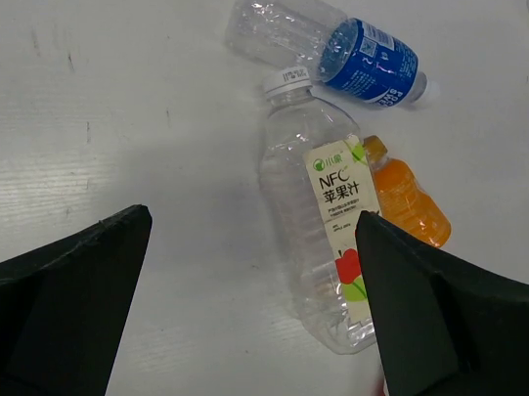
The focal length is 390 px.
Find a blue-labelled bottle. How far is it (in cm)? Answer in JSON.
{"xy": [281, 26], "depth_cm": 31.2}
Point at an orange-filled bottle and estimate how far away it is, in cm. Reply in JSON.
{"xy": [407, 205], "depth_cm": 34.1}
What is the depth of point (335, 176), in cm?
28.7
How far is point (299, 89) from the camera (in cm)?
30.4
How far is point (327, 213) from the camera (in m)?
0.284
